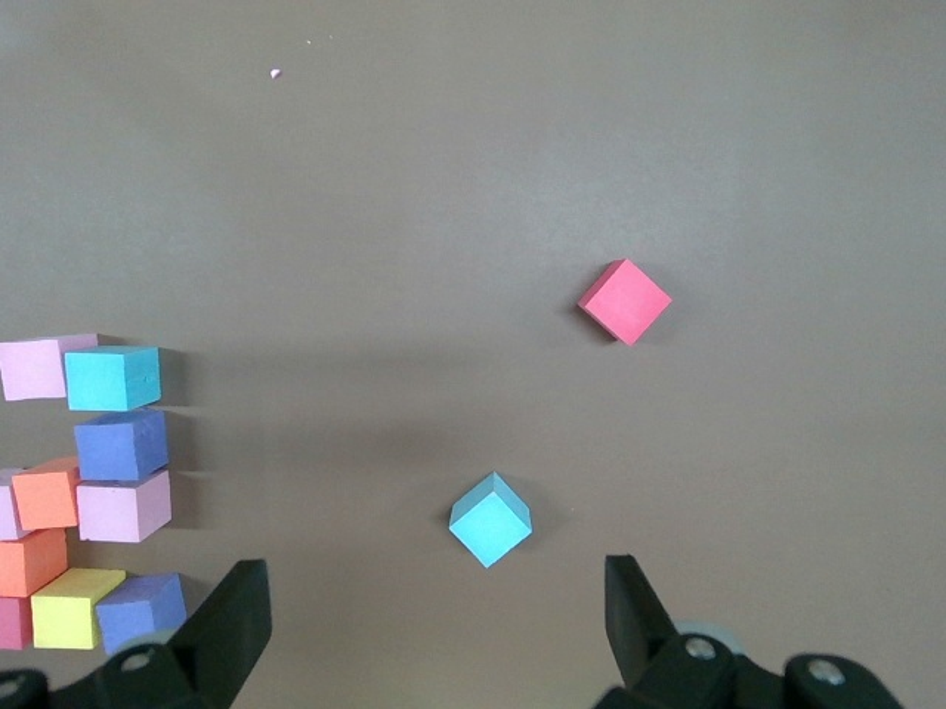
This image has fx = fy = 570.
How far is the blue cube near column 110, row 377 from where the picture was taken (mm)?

I'd say 561 millimeters.

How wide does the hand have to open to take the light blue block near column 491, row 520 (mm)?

About 73 millimeters across.

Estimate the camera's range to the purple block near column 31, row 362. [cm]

Approximately 56.1 centimeters.

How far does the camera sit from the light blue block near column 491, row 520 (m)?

Estimated at 0.573 meters.

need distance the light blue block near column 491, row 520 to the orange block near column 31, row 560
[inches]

Just about 19.5 inches.

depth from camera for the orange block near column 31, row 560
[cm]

About 60.6 centimeters.

